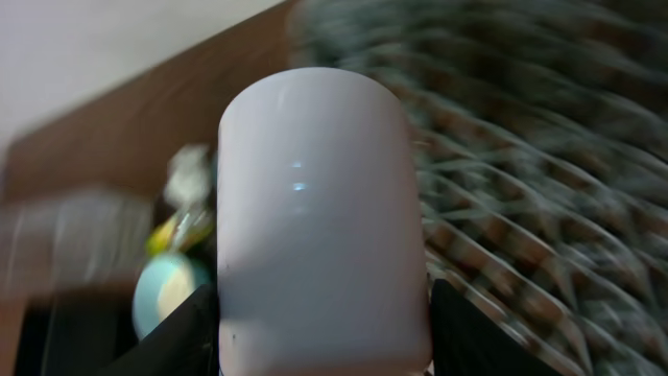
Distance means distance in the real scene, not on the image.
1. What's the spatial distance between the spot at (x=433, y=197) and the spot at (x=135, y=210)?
around 47.5 centimeters
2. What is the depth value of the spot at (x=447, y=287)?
around 9.3 centimeters
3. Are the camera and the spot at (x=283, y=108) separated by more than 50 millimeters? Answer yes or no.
yes
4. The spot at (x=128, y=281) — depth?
around 57.7 centimeters
